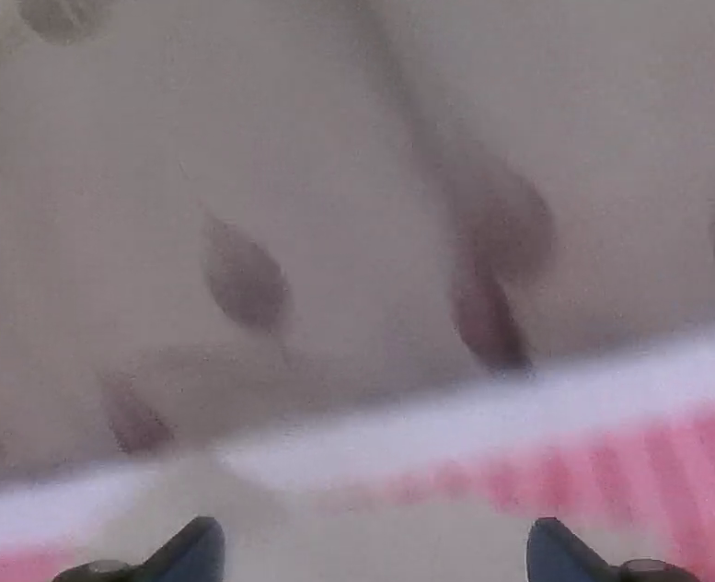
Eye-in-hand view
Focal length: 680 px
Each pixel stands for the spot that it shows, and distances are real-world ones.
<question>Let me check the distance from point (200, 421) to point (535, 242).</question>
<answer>approximately 26.2 centimeters</answer>
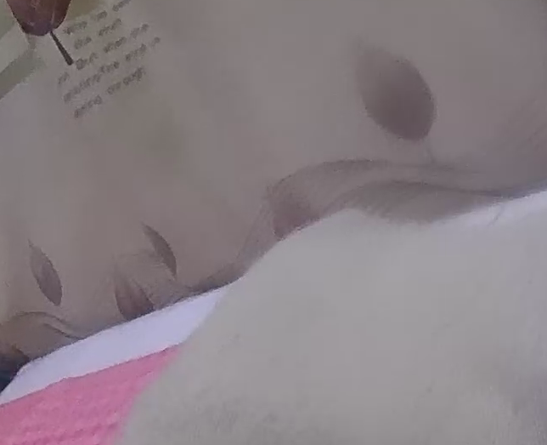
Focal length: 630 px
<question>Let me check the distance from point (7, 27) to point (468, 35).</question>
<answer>approximately 47.4 centimeters</answer>
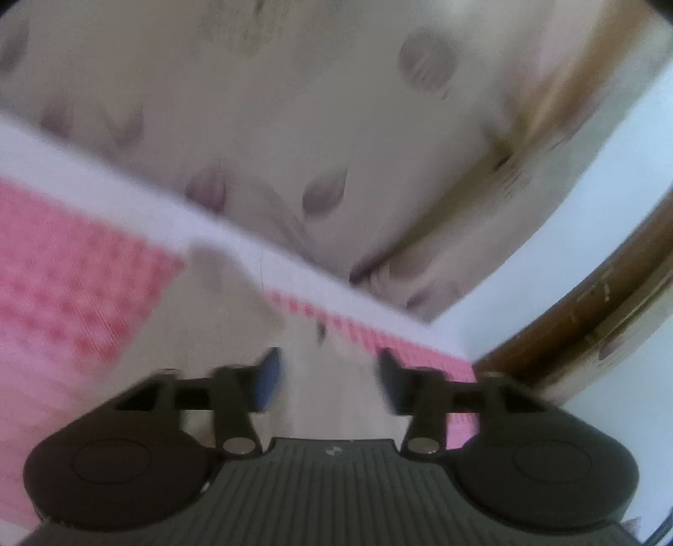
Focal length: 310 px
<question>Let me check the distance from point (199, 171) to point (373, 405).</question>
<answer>approximately 35.9 centimeters</answer>
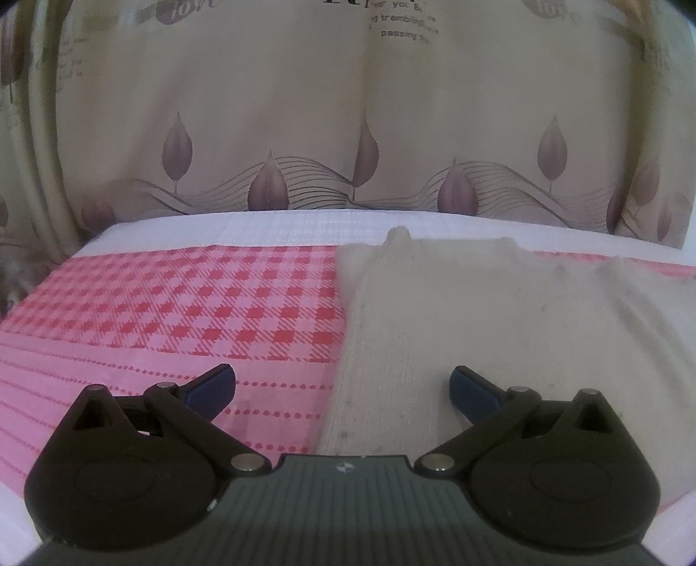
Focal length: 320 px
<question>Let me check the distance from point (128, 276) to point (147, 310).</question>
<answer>approximately 8.1 centimeters</answer>
